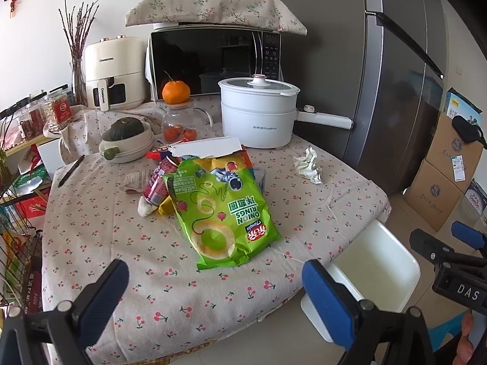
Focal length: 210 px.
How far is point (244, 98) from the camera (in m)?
0.460
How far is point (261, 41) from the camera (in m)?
0.526
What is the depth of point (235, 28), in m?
0.483
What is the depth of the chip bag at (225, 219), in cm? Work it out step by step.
Physical size ≈ 18.2 cm
Endpoints: (201, 159), (243, 263)
Apparent size = sqrt((243 - 201)^2 + (263 - 159)^2) = 112 px
Depth = focal length * physical size / apparent size = 210 * 18.2 / 112 = 34.1 cm
